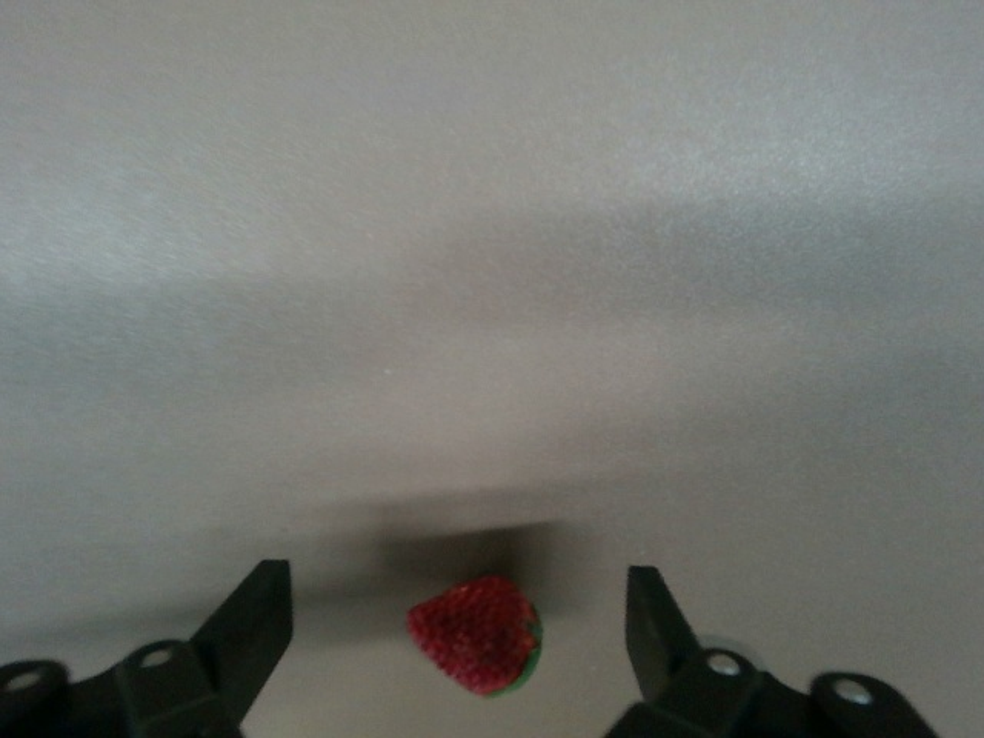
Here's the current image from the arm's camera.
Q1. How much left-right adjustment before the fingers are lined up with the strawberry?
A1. 0.5 cm right.

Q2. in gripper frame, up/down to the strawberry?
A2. 0.7 cm down.

